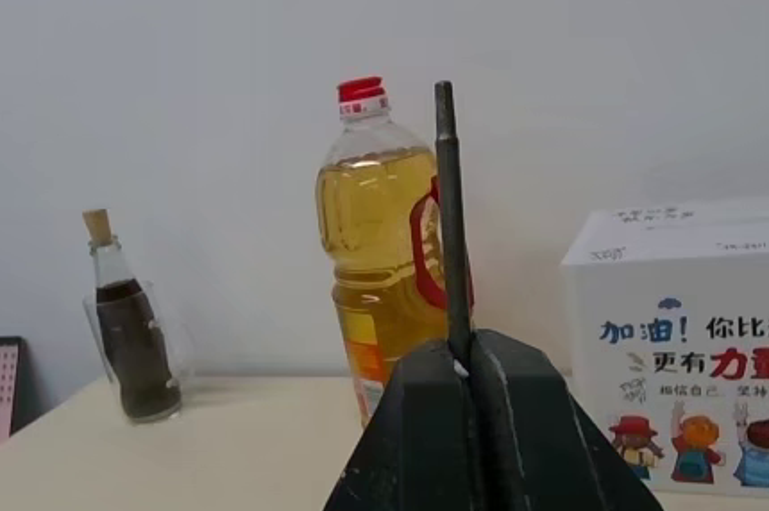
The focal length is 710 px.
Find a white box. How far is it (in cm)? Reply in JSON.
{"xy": [741, 326], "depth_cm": 37.3}
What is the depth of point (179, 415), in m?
0.666
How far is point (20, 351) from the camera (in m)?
0.853
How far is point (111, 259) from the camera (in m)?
0.634
